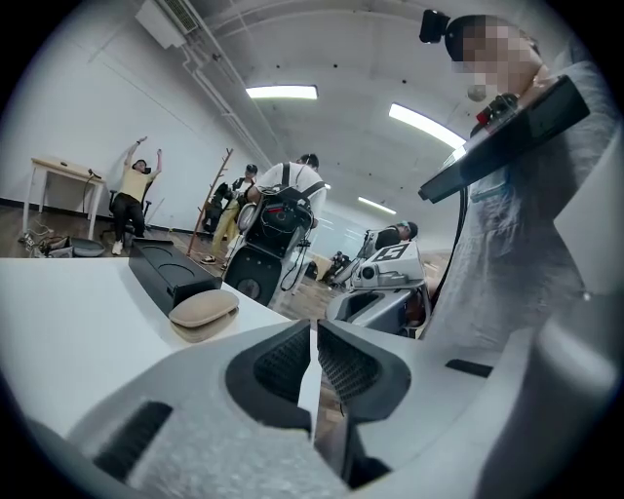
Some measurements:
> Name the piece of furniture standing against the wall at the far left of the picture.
It is a small table with a light wooden top and pale legs.
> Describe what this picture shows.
A fisheye view past a gripper's dark jaws shows a white-walled room with several people, some wearing or standing by equipment, and a white tabletop holding a black box and a beige oval object.
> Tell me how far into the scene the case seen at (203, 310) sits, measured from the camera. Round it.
about 0.2 m
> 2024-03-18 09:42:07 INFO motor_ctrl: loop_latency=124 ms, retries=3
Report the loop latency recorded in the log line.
124 ms
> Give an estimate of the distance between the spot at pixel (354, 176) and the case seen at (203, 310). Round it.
about 4.7 m
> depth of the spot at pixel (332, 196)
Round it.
about 5.2 m
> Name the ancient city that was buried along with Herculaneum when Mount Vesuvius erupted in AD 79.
The city was Pompeii.
